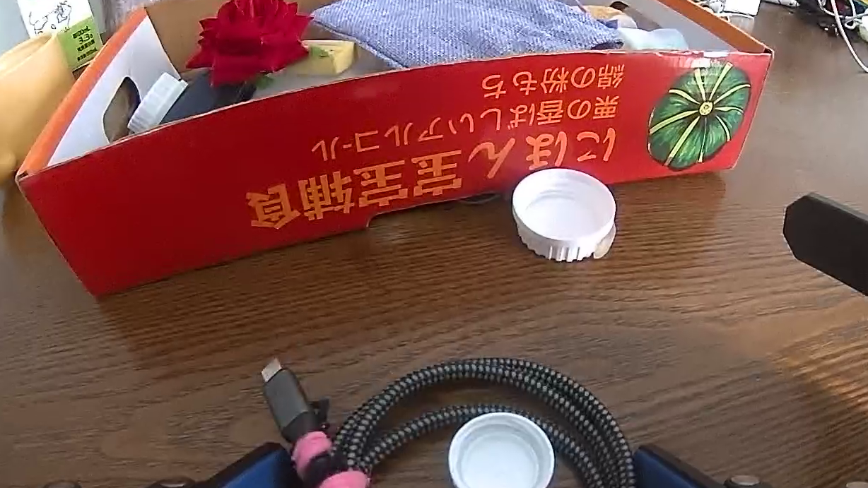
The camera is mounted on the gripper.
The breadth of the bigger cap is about 42 mm.
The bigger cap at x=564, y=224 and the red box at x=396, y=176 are 69 mm apart.
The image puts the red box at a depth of 199 mm.
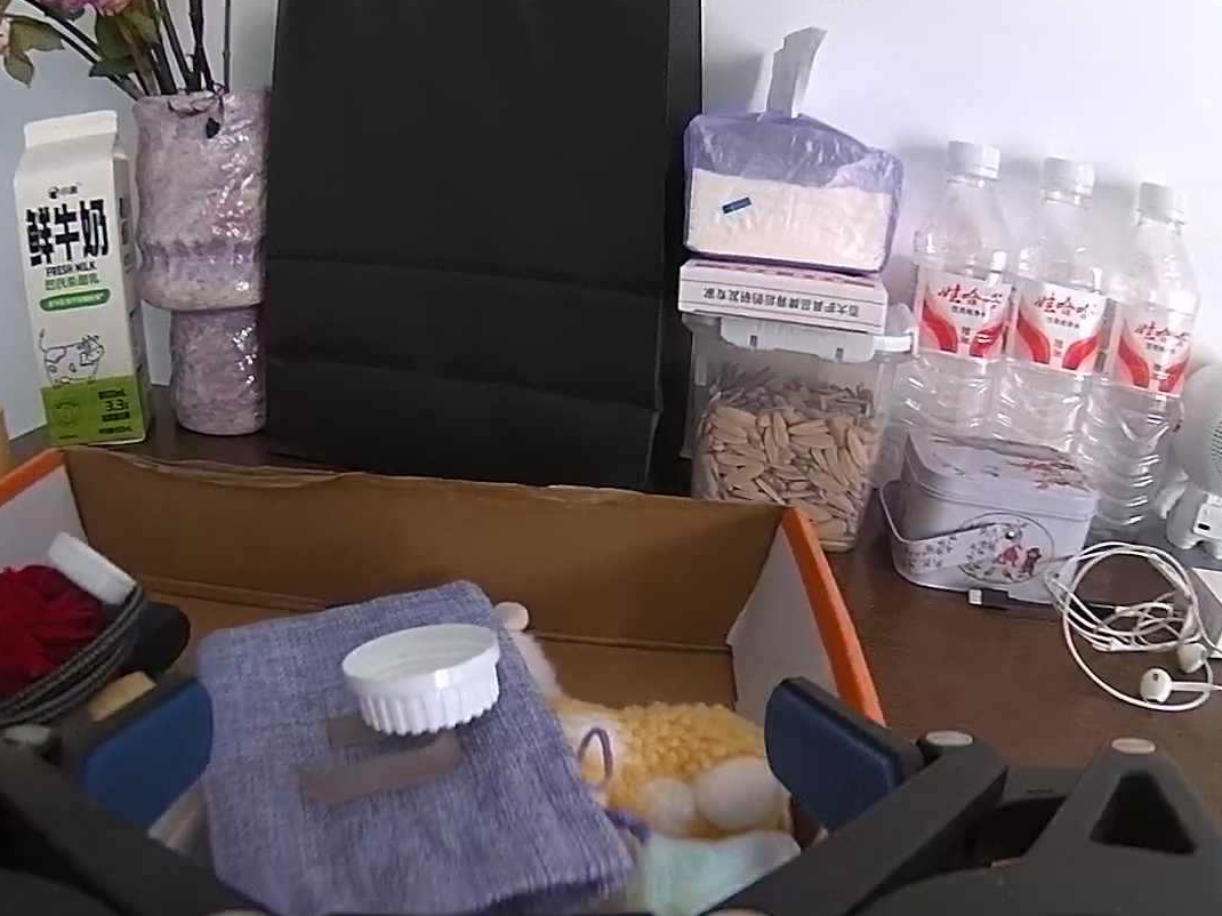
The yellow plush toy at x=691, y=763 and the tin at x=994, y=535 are 263 mm apart.
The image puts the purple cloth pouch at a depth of 206 mm.
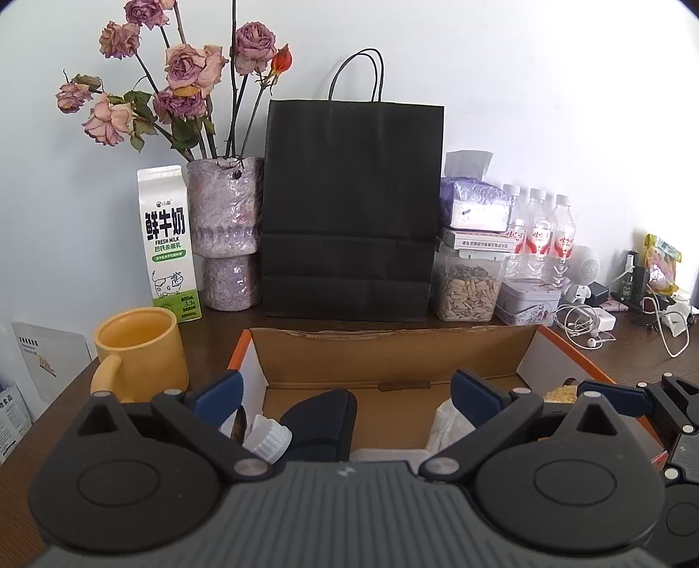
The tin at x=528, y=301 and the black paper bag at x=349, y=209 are 322 mm apart.
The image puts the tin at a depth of 474 mm.
